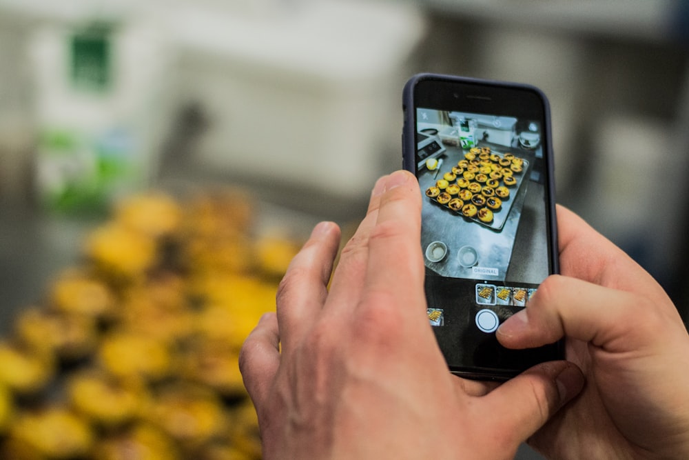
distance camera to the black smartphone at (481,212): 48 centimeters
distance camera to pixel (526,250): 48 centimeters
distance camera to pixel (449,210): 48 centimeters
distance camera to pixel (489,156): 49 centimeters
distance camera to pixel (639,377): 43 centimeters
pixel (449,210) to pixel (639,377) dist: 11 centimeters
